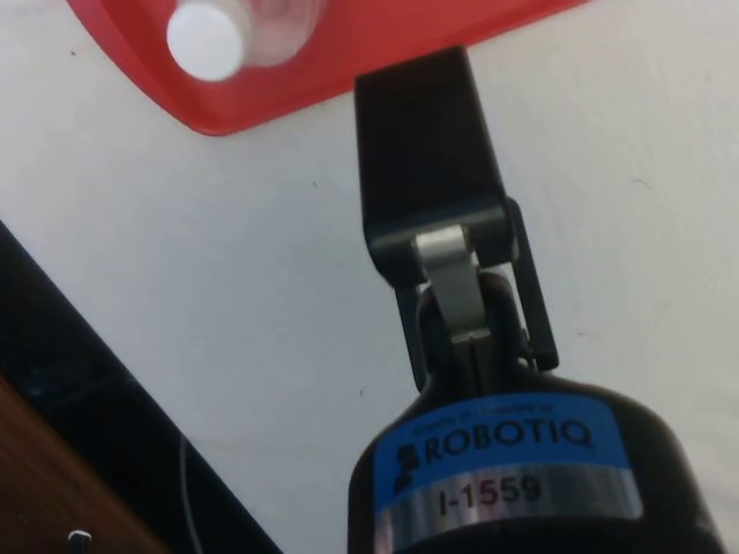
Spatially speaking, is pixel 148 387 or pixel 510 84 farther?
pixel 148 387

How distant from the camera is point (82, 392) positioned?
189.3cm

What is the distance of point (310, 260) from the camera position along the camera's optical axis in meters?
0.630

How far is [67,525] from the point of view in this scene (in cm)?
100.8

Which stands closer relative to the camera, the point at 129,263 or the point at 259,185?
the point at 259,185

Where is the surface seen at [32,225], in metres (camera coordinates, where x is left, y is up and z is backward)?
(0.305, 0.058, -0.638)

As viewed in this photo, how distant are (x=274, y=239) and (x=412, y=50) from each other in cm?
20.9

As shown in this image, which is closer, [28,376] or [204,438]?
[204,438]

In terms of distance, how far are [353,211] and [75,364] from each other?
147.3cm

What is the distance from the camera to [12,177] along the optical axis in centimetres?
60.7

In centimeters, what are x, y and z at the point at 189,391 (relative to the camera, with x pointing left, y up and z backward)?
(19.6, -11.0, -75.9)

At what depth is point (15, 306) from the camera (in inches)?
67.50

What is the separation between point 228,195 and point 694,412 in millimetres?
495

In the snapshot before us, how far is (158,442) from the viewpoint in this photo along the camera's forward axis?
6.446 ft

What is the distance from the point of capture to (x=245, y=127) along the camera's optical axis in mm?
536

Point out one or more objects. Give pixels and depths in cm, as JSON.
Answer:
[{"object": "white cap", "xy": [206, 43], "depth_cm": 28.0}]

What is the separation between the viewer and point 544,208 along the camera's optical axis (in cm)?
57.2

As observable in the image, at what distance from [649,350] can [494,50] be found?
1.060ft
